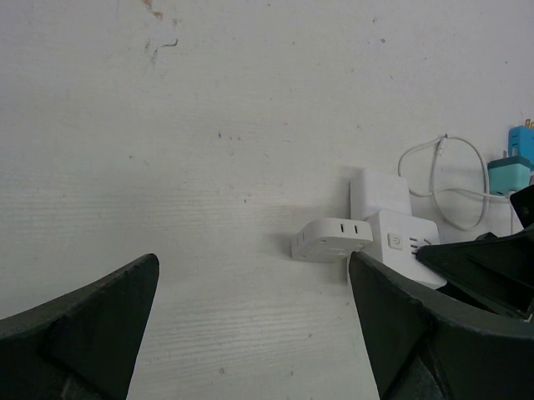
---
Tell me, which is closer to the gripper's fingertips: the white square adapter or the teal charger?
white square adapter
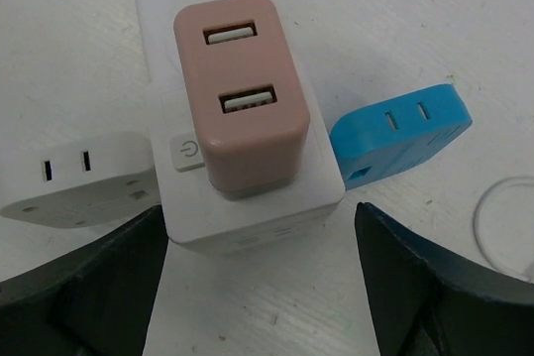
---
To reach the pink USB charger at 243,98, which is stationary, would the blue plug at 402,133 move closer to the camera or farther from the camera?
closer
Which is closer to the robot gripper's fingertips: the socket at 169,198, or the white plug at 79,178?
socket
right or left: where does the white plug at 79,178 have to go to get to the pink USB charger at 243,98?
right
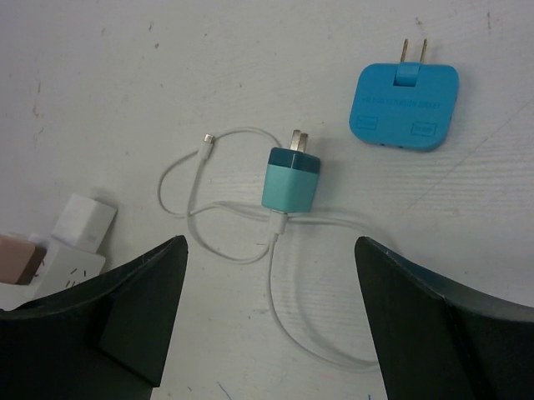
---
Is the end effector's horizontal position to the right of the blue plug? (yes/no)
No.
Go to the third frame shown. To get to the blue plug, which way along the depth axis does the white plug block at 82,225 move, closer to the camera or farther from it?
closer
